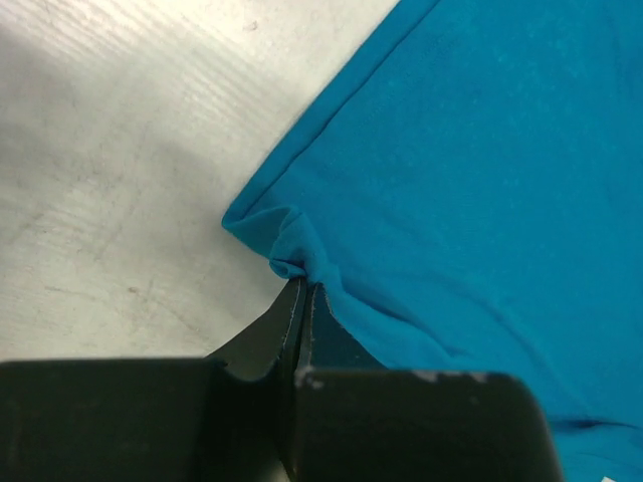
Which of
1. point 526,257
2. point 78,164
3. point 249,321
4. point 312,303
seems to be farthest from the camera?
point 526,257

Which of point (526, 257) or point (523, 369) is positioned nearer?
point (526, 257)

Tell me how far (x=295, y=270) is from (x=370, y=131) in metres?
0.074

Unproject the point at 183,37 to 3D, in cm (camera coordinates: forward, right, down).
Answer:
(14.8, -5.2, -7.9)

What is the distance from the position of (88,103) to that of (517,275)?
9.13 inches

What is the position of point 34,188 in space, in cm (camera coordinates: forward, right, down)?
(14.9, -10.8, -2.2)

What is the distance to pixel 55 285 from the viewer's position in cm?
16.4

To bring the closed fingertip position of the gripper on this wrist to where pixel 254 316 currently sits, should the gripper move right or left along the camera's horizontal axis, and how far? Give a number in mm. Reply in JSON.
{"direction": "left", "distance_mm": 29}

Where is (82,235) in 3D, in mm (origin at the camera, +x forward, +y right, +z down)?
(161, -97, -4)

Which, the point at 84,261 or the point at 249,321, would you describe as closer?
the point at 84,261

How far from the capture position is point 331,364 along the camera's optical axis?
0.074m

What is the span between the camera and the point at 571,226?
23.2 centimetres

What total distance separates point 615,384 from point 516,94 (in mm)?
240

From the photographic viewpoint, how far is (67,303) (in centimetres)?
16.9

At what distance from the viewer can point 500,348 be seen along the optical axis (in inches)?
9.75

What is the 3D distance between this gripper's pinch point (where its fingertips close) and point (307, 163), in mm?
64

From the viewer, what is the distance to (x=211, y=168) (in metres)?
0.170

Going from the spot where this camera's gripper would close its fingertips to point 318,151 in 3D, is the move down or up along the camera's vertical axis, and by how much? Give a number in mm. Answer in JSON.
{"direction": "up", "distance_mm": 60}

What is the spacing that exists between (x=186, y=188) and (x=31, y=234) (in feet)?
0.203

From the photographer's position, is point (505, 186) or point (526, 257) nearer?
point (505, 186)

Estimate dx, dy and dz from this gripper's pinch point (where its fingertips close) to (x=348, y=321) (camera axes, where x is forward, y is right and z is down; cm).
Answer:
(5.6, 2.0, 2.2)

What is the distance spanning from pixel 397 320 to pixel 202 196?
0.397ft

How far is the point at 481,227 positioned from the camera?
0.214 metres

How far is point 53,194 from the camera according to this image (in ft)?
0.498

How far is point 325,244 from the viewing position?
191mm

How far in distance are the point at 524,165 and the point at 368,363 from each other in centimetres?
17.7

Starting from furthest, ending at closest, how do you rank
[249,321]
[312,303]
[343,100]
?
[249,321] > [343,100] > [312,303]
